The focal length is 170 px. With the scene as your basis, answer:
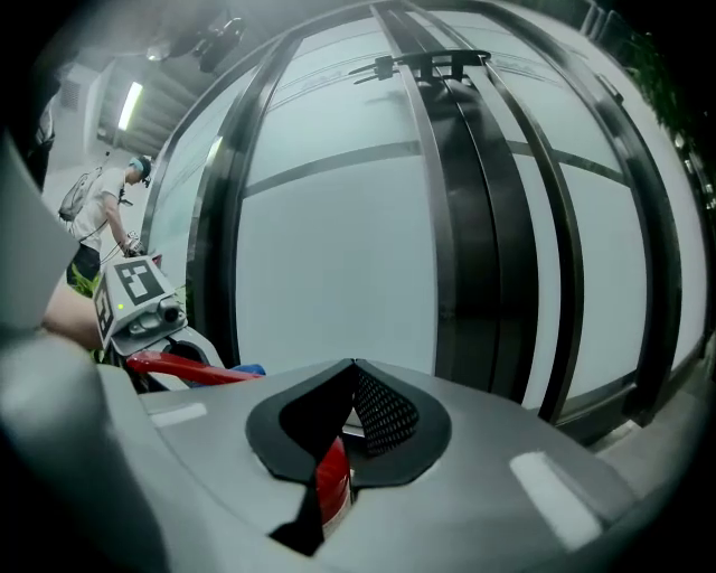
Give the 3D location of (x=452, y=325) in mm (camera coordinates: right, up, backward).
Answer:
(134, -61, -219)

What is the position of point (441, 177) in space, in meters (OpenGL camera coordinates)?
(0.131, 0.167, -0.227)

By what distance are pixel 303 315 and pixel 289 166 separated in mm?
439

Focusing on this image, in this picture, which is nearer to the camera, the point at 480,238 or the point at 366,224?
the point at 480,238

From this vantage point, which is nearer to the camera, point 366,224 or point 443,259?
point 443,259

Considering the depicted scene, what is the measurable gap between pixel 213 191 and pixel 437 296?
0.80 meters

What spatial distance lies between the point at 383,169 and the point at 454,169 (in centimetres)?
15.9

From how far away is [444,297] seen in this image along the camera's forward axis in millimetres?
223

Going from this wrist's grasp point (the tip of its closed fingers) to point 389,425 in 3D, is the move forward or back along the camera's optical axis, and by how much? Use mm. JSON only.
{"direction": "back", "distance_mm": 32}

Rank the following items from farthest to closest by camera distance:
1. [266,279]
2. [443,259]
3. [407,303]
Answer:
[266,279], [407,303], [443,259]

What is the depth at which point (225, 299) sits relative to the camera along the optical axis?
0.48 metres

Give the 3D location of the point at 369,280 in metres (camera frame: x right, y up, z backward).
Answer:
(0.023, 0.005, -0.350)

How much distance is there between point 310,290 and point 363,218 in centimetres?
20.5

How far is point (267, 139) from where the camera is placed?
18.57 inches

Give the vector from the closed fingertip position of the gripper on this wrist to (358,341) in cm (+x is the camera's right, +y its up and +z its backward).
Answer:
(0.7, -7.6, -24.8)

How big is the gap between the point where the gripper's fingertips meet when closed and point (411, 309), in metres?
0.24

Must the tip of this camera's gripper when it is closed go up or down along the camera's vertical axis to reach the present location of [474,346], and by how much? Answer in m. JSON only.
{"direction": "down", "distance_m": 0.062}

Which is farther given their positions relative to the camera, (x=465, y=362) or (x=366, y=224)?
(x=366, y=224)

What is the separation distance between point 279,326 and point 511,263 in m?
0.54

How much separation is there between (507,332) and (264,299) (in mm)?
567

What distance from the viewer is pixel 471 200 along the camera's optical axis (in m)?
0.26

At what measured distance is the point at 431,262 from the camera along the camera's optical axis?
309 millimetres

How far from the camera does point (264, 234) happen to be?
445mm

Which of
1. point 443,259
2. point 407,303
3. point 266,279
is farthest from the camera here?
point 266,279

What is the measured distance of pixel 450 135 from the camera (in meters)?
0.26

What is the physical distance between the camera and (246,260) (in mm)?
466

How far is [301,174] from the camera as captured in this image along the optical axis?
41.5cm
